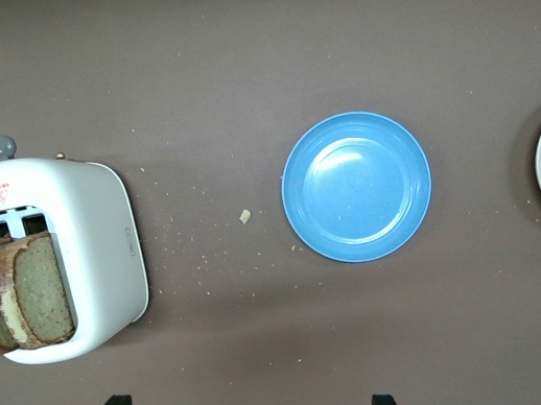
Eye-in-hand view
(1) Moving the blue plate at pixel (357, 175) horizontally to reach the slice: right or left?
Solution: left
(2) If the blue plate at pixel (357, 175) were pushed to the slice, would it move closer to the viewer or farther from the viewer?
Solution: closer
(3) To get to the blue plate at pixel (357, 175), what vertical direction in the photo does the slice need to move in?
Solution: up
